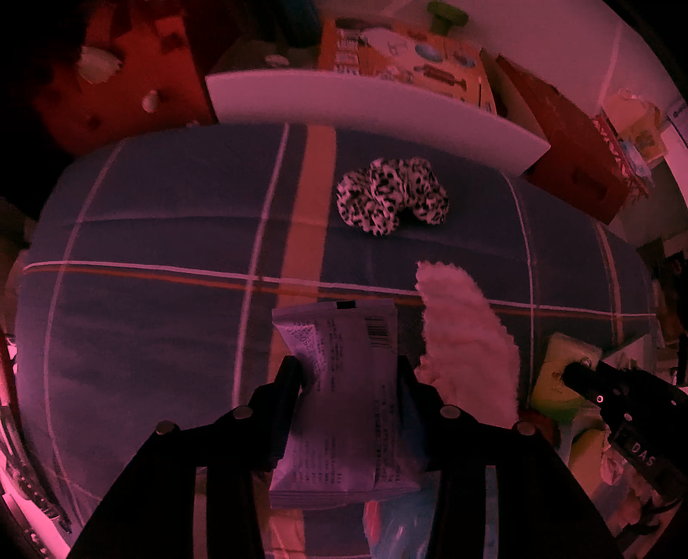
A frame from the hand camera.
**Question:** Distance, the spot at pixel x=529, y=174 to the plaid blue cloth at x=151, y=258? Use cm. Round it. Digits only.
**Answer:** 49

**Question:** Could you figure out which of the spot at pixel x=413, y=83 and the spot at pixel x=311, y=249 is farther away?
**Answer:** spot at pixel x=413, y=83

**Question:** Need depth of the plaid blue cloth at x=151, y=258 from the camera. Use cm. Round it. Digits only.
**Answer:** 16

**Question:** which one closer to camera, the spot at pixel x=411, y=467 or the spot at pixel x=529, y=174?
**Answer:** spot at pixel x=411, y=467

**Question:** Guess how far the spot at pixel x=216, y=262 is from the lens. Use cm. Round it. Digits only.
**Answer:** 17

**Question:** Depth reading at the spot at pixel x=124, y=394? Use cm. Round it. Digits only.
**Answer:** 13

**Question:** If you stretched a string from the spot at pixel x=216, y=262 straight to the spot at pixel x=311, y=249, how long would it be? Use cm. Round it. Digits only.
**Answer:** 7

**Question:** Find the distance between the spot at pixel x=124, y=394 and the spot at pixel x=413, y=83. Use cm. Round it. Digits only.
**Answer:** 41

